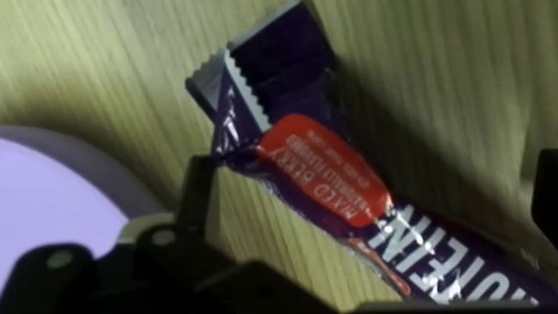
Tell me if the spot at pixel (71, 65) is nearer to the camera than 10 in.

Yes.

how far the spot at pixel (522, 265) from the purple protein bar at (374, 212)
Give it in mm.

Around 42 mm.

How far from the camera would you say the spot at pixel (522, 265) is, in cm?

Around 15.9 cm.

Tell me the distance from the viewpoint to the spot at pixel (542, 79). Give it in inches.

Around 6.2 in.

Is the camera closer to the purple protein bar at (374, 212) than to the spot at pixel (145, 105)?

Yes.

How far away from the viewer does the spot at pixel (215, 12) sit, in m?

Around 0.173 m.

